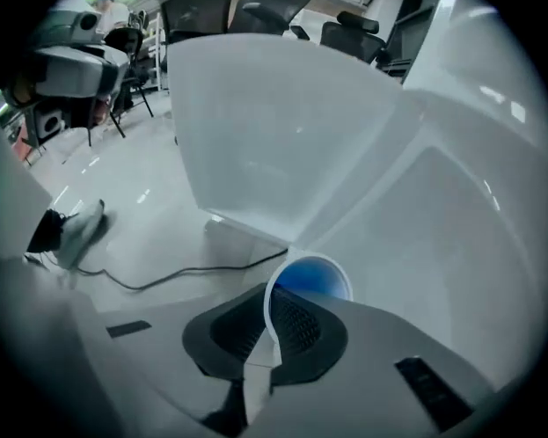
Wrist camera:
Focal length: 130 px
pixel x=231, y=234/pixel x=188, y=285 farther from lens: Pixel x=231, y=234.
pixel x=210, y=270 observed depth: 0.311 m.
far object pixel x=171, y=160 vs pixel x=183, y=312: Pixel x=171, y=160.
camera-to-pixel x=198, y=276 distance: 0.295 m.
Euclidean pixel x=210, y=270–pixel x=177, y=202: 0.262 m.
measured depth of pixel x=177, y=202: 0.390 m.
